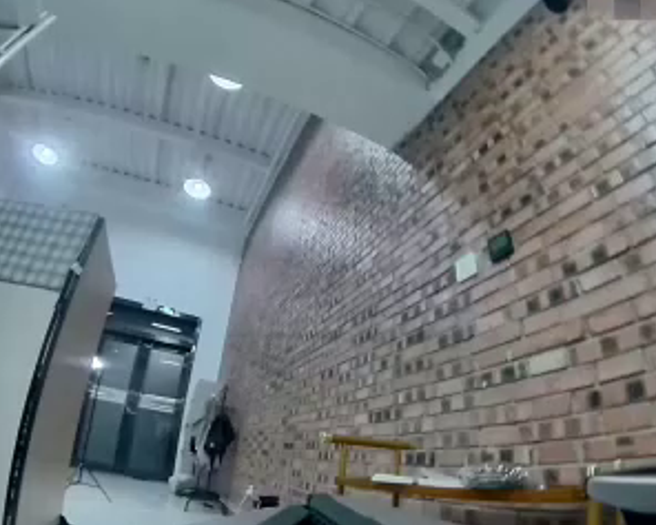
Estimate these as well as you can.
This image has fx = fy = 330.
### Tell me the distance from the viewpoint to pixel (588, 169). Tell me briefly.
The depth of pixel (588, 169) is 0.88m.

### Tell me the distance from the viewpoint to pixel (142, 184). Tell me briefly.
The depth of pixel (142, 184) is 6.96m.

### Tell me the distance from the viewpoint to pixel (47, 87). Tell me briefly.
The depth of pixel (47, 87) is 4.83m.

